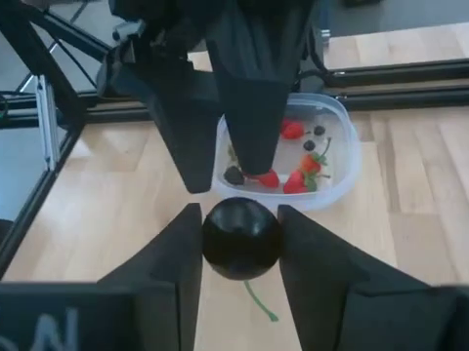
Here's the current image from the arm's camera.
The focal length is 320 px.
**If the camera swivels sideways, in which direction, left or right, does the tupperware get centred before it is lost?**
Right

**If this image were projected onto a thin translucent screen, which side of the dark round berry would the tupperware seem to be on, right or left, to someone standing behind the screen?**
Left

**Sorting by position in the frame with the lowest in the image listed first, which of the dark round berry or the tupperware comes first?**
The dark round berry

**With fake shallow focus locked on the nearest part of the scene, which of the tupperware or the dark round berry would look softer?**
The tupperware

